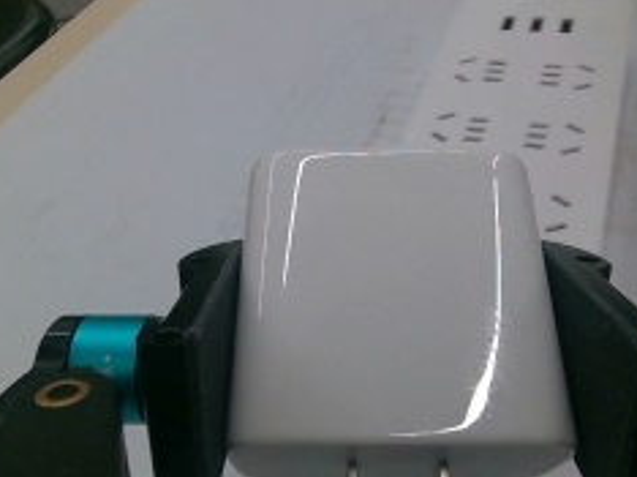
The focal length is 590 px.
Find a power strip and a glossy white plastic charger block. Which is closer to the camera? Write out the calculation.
Power strip: pixel (521, 96), depth: about 25.9 cm
Glossy white plastic charger block: pixel (401, 369), depth: about 8.9 cm
Compare the depths: 8.9 < 25.9
Closer: glossy white plastic charger block
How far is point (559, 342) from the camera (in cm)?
9.3
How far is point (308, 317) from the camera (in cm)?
9.4
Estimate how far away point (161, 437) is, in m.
0.079
